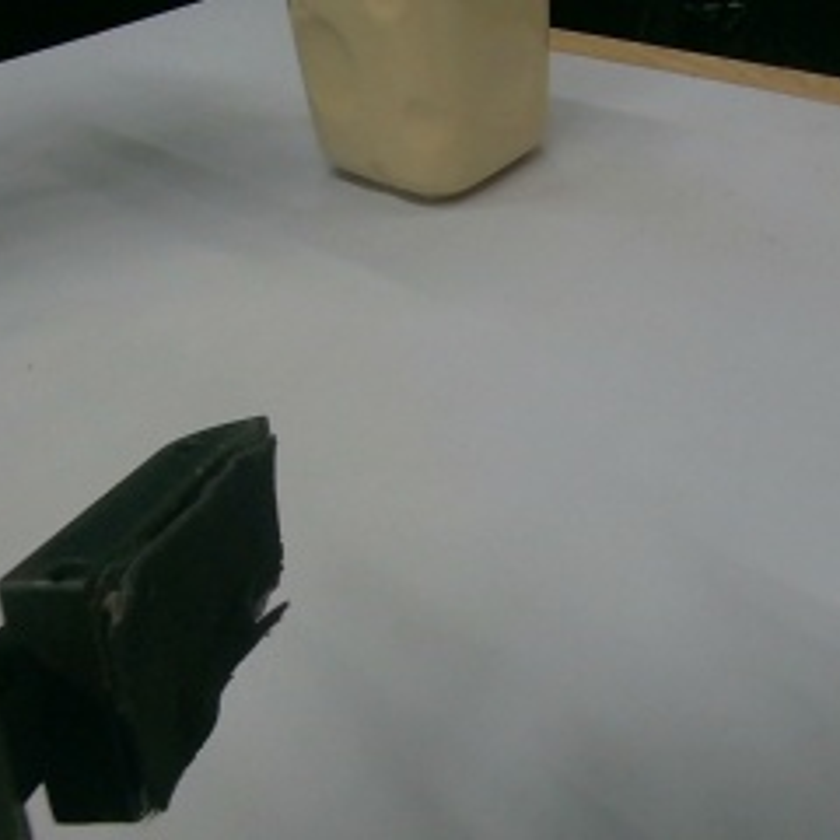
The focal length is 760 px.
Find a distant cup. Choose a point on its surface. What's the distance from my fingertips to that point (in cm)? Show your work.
Where the fingertips would meet: at (577, 463), depth ≈ 11.2 cm
Distant cup: at (425, 89), depth ≈ 27.5 cm
Forward = object depth - fingertip depth = 27.5 - 11.2 = 16.3 cm
Right of the fingertips ≈ -4.2 cm
Down from the fingertips ≈ -12.6 cm
Total distance = √(forward² + right² + down²) = √(16.3² + (-4.2)² + (-12.6)²) = 21.0 cm
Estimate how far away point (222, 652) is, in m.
0.077
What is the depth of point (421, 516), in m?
0.191
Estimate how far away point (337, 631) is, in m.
0.168
